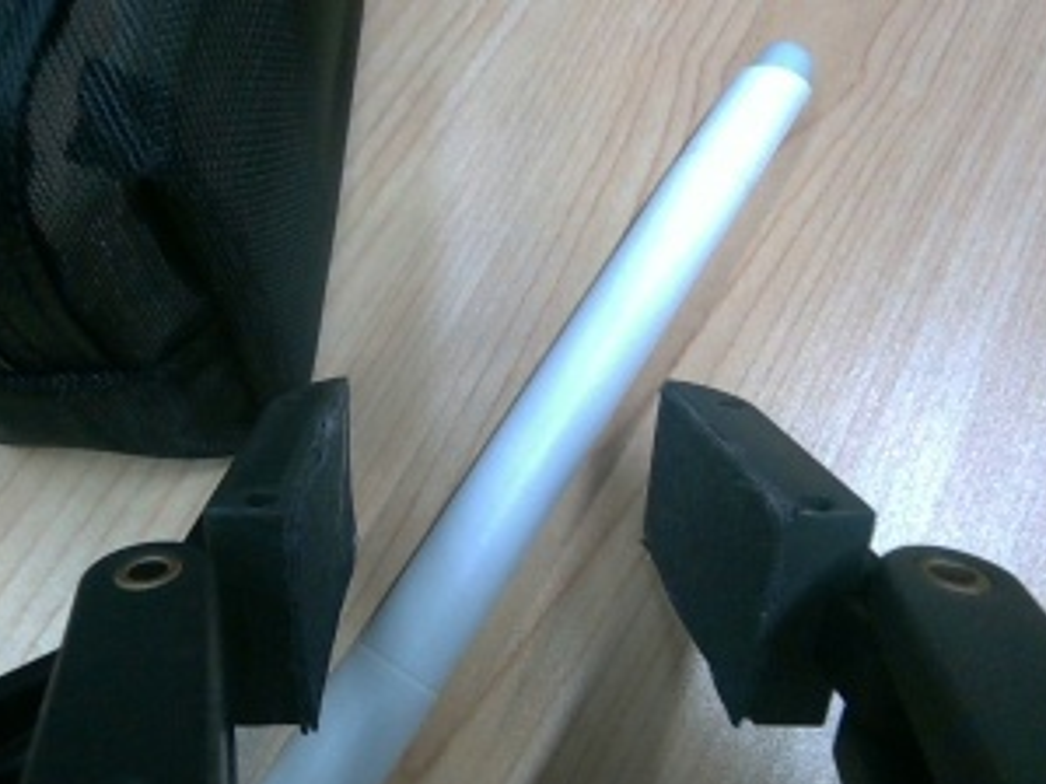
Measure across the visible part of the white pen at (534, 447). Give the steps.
True size: about 1.2 cm
Endpoints: (500, 426), (571, 471)
Size in pixels = sqrt((571 - 500)^2 + (471 - 426)^2) = 84 px
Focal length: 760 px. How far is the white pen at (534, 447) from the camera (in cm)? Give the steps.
Depth = focal length * true size / size in pixels = 760 * 1.2 / 84 = 10.9 cm
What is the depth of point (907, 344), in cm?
11.7
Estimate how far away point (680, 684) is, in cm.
10.3
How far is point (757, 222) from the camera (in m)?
0.13
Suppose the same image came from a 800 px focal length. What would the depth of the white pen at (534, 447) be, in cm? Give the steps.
Depth = focal length * true size / size in pixels = 800 * 1.2 / 84 = 11.4 cm
